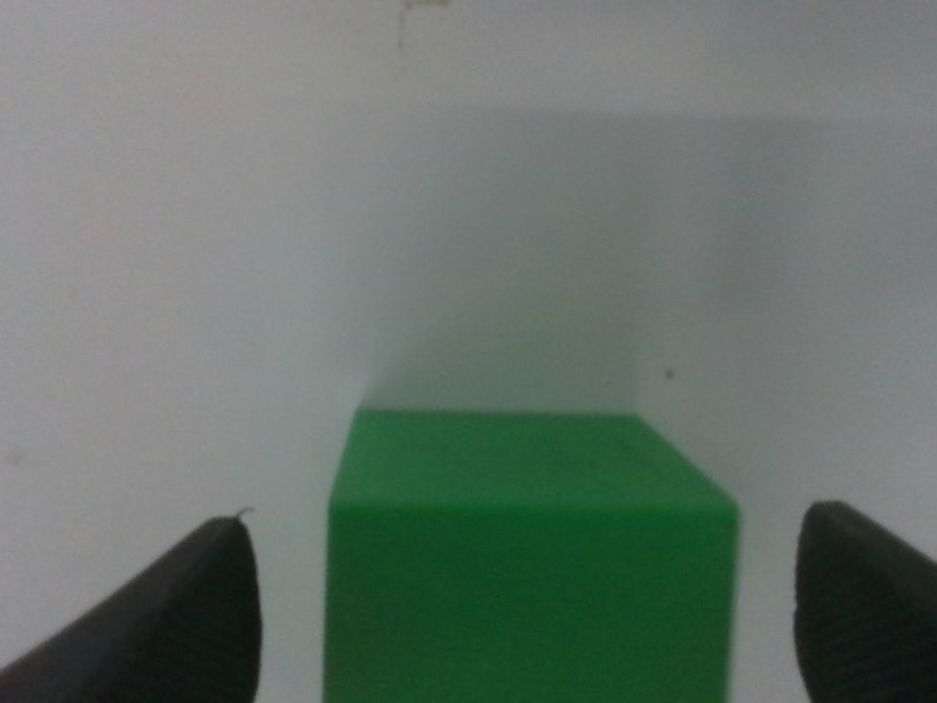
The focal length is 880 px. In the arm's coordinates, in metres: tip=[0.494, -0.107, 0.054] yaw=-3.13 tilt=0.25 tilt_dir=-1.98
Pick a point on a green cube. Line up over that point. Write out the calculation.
Green cube: pixel (531, 557)
Where the gripper would land: (533, 568)
Offset right in the picture ≈ -0.001 m
Offset up in the picture ≈ 0.004 m
Picture right, in the arm's axes = (cos(yaw), sin(yaw)) = (cos(-3.13), sin(-3.13)) = (-1.000, -0.012)
Picture up, in the arm's axes = (-sin(yaw), cos(yaw)) = (0.012, -1.000)
Move = offset right × picture right + offset up × picture up = -0.001 × (-1.000, -0.012) + 0.004 × (0.012, -1.000) = (0.001, -0.004) m
Target = tip + move = (0.494, -0.107) + (0.001, -0.004) = (0.495, -0.111) m
Distance to move = √(0.001² + (-0.004)²) = 0.004 m
Lined up before the move (within 0.02 m)? 0.004 < 0.02, so yes
